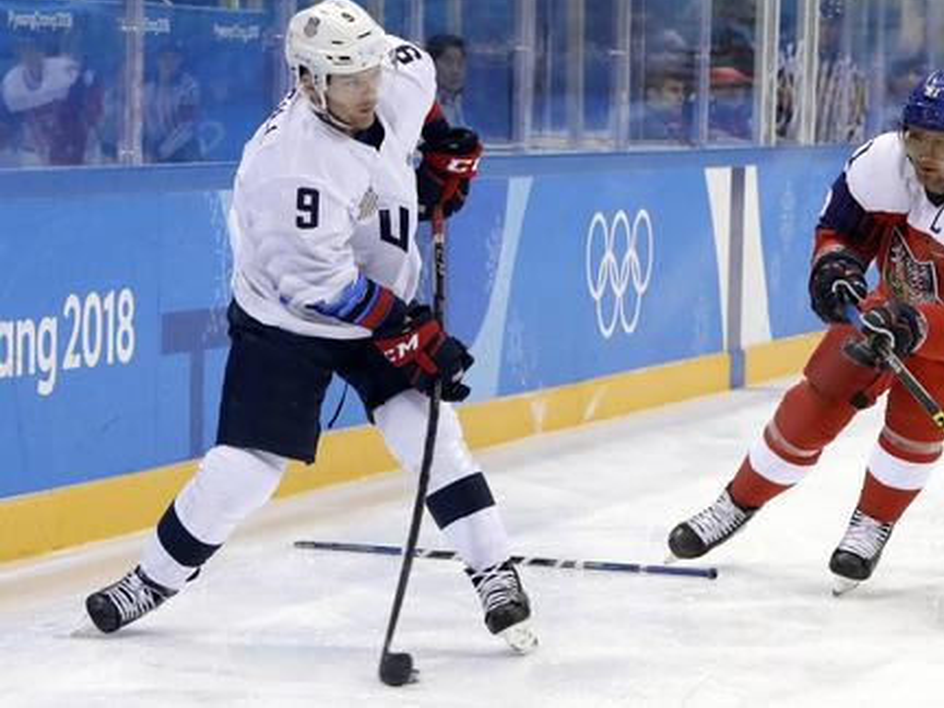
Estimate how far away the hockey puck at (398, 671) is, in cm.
823.4
